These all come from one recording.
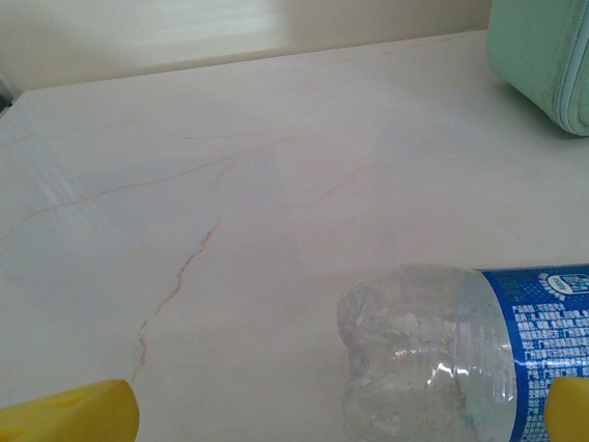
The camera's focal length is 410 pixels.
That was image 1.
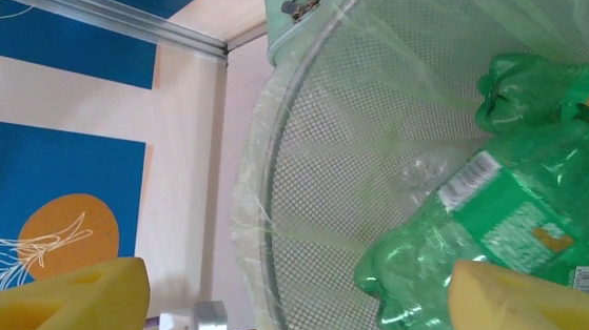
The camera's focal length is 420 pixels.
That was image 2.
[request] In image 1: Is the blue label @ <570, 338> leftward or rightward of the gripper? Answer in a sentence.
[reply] Aligning the TCP with the blue label @ <570, 338> requires a shift to the right.
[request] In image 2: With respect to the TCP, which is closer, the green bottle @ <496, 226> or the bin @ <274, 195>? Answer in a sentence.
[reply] Weighing the green bottle @ <496, 226> against the bin @ <274, 195>, the one closer to the hand is the green bottle.
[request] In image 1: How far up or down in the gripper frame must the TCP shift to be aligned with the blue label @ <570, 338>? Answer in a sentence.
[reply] To bring the jaws onto the blue label @ <570, 338> vertically in the wrist view, the gripper should travel 3 millimeters up.
